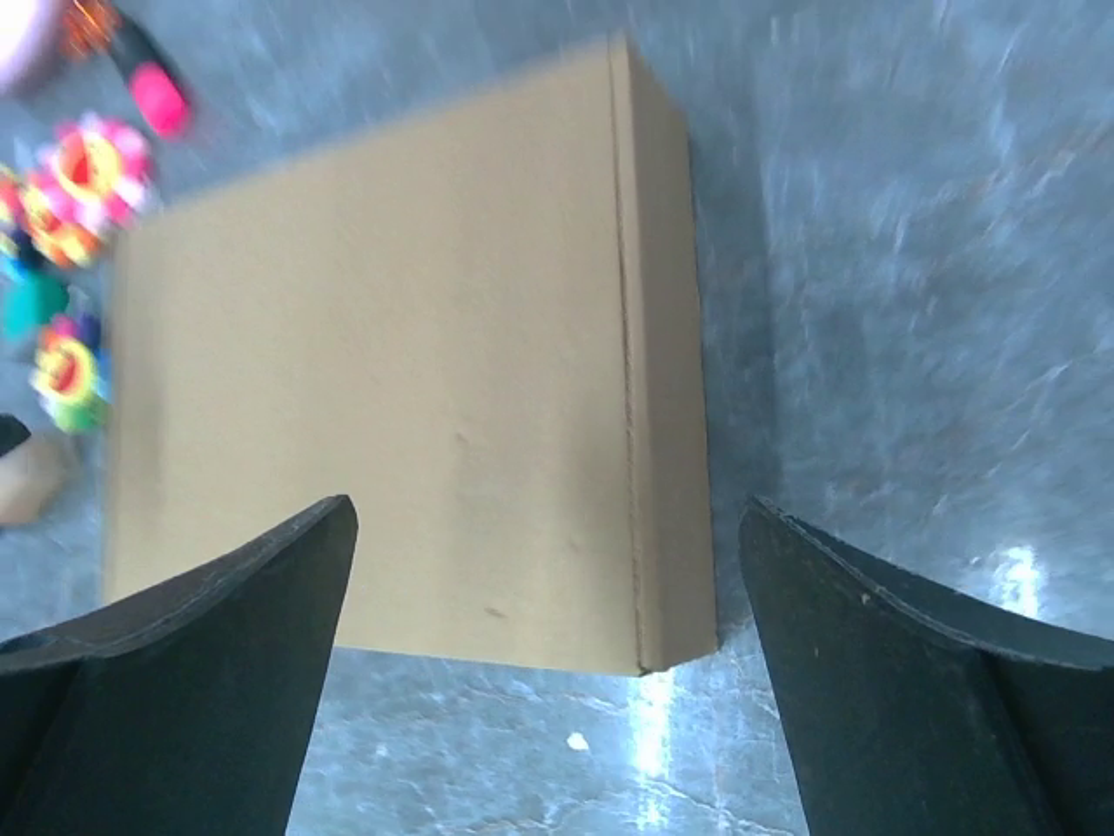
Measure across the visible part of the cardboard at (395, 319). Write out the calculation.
Real size ≈ 17.8 cm
Edge pixels: (385, 129), (413, 651)
Apparent size = √((413 − 385)² + (651 − 129)²) = 523 px
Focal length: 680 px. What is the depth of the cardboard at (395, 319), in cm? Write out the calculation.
Distance from the camera = focal length × real size / apparent size = 680 × 17.8 / 523 = 23.1 cm
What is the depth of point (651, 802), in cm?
23.8
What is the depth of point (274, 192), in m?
0.265
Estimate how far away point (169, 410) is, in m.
0.284
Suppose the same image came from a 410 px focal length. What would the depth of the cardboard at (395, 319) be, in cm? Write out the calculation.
Distance from the camera = focal length × real size / apparent size = 410 × 17.8 / 523 = 14.0 cm
